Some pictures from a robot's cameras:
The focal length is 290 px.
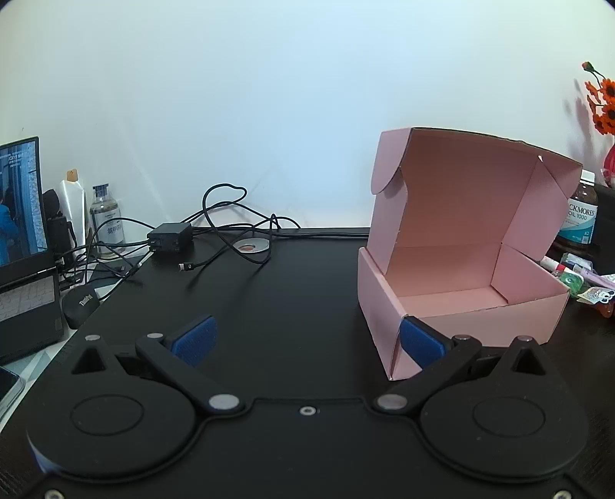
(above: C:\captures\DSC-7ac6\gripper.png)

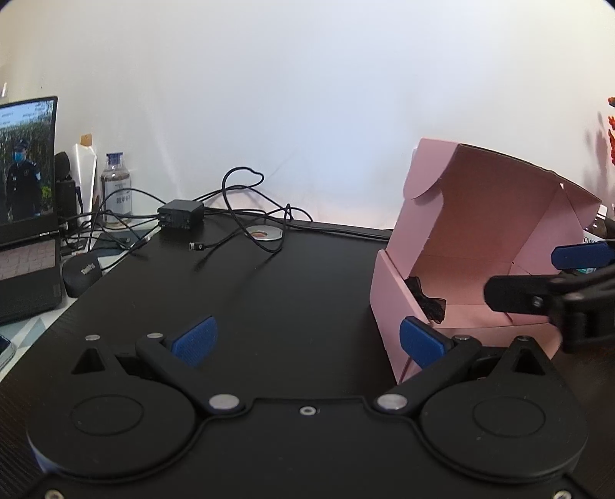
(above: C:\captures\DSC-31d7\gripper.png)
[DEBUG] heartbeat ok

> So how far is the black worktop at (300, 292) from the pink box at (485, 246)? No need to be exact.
approximately 20cm
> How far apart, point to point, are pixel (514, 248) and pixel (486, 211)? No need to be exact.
approximately 8cm
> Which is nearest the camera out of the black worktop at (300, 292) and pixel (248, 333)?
pixel (248, 333)
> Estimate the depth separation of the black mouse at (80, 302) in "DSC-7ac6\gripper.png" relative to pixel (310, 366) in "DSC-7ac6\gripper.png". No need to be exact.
approximately 6cm
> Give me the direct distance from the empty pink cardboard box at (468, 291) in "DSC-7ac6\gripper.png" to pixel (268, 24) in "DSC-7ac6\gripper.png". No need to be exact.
approximately 53cm
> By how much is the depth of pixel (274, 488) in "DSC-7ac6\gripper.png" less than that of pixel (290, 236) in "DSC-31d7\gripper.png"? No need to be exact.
40cm
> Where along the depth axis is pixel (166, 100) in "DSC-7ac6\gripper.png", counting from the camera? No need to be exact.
approximately 44cm
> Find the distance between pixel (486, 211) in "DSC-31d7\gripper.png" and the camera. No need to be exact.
approximately 22cm
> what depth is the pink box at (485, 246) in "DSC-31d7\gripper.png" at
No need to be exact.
approximately 25cm
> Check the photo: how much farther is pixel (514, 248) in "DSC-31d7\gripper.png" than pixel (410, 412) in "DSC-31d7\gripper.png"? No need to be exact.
approximately 20cm
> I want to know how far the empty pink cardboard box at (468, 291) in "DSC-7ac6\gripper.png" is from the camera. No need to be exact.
approximately 29cm
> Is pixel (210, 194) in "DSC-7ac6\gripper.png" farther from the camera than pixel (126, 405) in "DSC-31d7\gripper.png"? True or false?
true
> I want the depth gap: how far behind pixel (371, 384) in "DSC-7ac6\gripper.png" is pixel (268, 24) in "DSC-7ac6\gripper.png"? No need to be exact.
approximately 21cm
